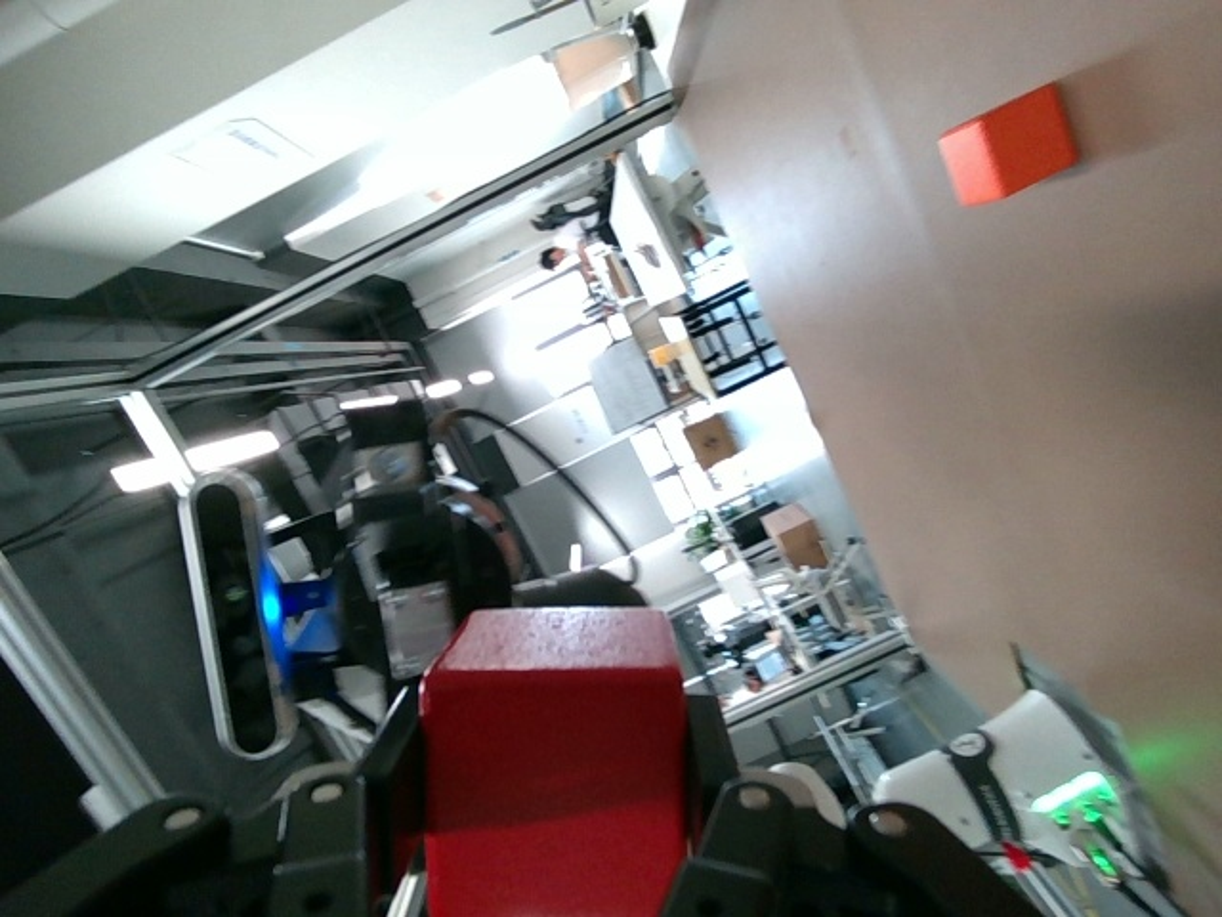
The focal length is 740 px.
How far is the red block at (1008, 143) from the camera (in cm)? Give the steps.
True size ~ 4.9 cm
Opposite edges: (993, 111), (1028, 185)
Size in the image = sqrt((1028 - 993)**2 + (185 - 111)**2) = 82 px
Depth = focal length * true size / size in the image = 740 * 4.9 / 82 = 44.2 cm
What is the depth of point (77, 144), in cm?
246.9
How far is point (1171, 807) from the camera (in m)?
0.710
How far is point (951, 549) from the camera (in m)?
0.992
